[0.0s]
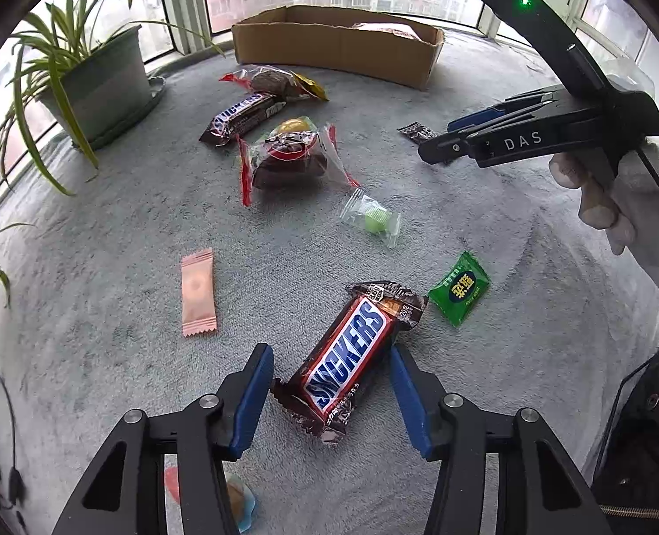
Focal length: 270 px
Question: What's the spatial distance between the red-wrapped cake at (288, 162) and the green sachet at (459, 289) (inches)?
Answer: 4.8

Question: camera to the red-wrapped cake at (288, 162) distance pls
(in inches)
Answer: 5.8

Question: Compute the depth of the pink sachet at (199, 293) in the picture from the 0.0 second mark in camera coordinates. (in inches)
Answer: 5.4

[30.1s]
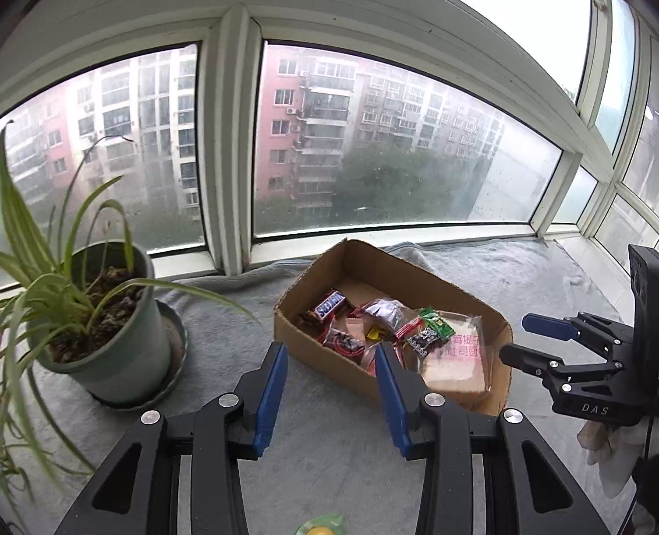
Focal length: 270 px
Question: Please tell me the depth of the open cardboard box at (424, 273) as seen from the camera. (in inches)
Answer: 13.5

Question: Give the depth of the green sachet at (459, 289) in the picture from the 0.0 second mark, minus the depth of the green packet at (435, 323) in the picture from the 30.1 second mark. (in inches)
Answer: -5.9

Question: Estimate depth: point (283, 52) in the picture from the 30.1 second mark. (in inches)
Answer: 9.1

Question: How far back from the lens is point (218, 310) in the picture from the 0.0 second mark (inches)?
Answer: 5.3

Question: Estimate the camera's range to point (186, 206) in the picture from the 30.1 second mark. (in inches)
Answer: 12.7

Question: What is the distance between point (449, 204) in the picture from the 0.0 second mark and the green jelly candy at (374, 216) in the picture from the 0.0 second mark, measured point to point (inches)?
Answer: 2.6

